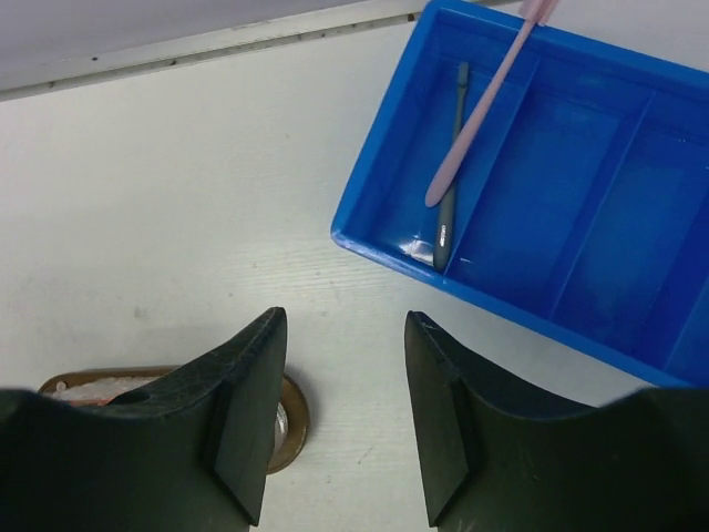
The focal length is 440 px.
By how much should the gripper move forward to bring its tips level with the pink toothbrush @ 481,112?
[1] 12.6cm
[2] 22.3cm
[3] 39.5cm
[2]
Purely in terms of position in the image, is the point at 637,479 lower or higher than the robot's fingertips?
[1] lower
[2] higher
[1]
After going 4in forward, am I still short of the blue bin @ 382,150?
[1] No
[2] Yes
[2]
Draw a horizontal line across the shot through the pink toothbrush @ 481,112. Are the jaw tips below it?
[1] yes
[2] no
[1]
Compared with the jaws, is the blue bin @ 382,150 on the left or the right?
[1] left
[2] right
[2]
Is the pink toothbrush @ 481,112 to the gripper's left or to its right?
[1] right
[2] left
[1]
